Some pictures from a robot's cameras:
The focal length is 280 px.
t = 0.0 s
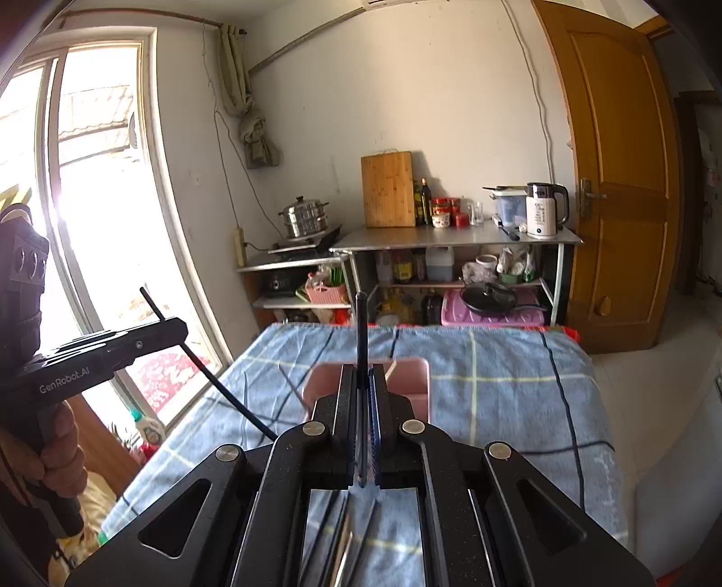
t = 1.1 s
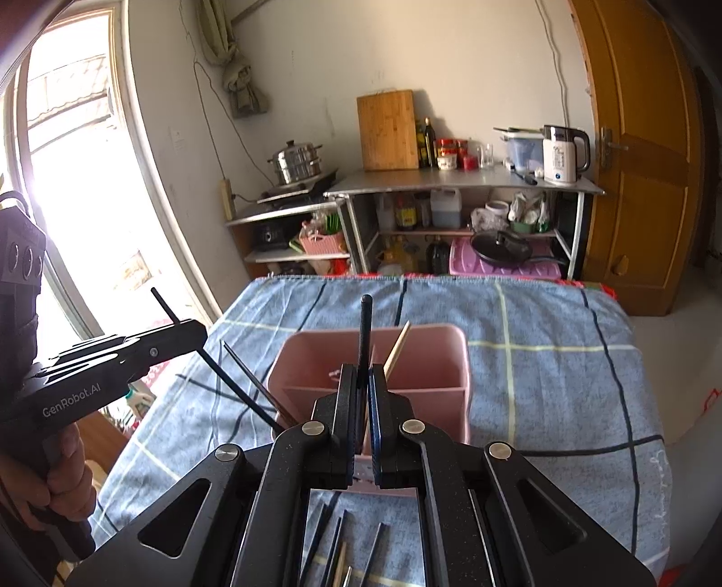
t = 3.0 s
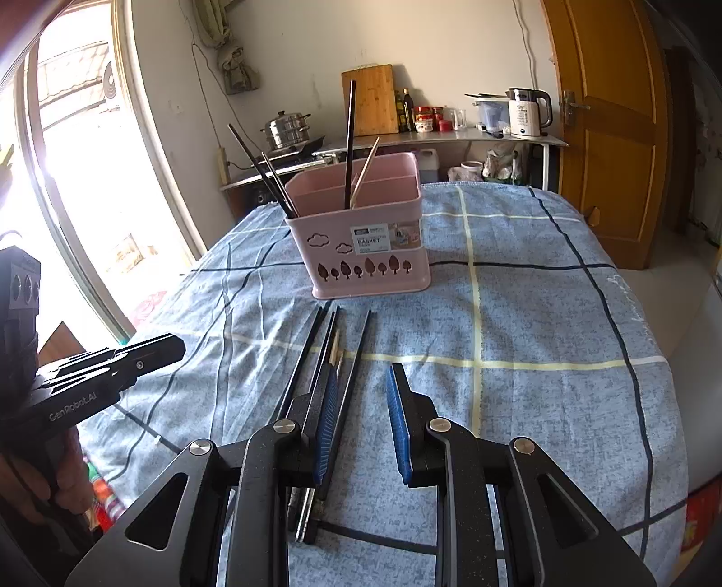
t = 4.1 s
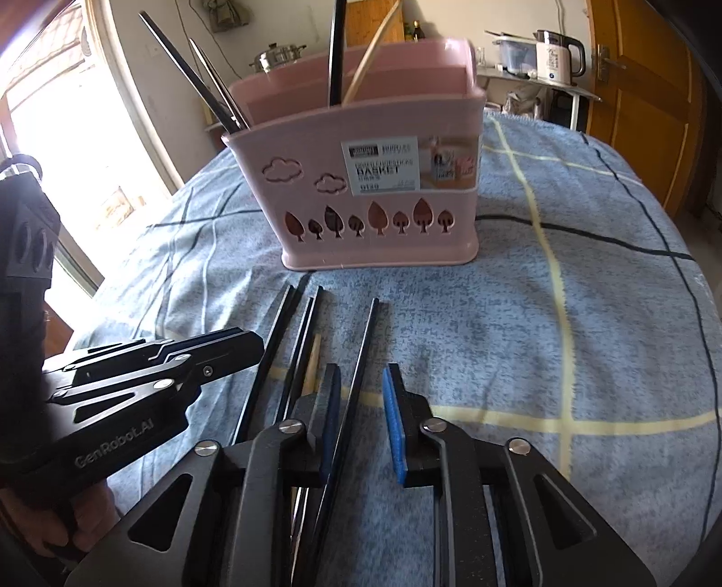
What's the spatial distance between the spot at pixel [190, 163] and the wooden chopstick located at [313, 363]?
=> It comes to 1491 mm.
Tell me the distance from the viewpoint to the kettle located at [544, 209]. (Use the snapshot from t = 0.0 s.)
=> Around 923 mm.
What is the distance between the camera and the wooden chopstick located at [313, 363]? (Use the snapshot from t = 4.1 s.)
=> I'd estimate 150 mm.
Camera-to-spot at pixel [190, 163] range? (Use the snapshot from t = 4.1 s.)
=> Approximately 1115 mm.
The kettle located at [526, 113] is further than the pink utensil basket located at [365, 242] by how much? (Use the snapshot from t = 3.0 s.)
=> That's about 513 mm.
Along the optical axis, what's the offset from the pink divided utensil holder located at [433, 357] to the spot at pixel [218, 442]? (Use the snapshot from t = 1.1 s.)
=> 85 mm, approximately.
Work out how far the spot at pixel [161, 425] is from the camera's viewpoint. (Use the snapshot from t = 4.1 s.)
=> It's roughly 70 mm from the lens.
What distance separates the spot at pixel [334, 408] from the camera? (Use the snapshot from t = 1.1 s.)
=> Roughly 92 mm.
